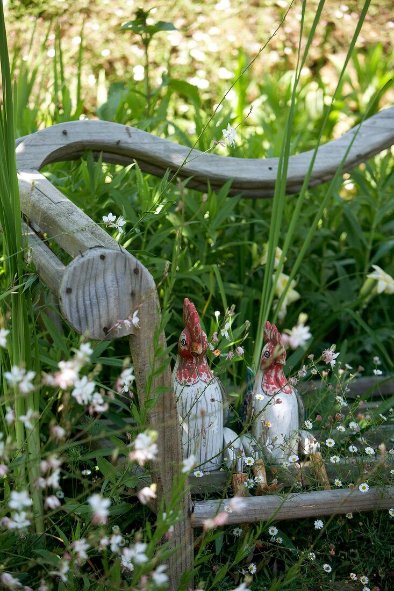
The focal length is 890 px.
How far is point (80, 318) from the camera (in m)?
1.15
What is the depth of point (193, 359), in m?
1.50
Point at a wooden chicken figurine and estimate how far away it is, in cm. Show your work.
Location: (198, 395)
Endpoints: (185, 297), (207, 470)
Size in the image = √((207 - 185)² + (470 - 297)²) = 174 px
True size ≈ 29.0 cm
Depth = focal length · true size / size in the image = 890 · 29.0 / 174 = 148.3 cm
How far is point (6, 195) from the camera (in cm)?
130.1
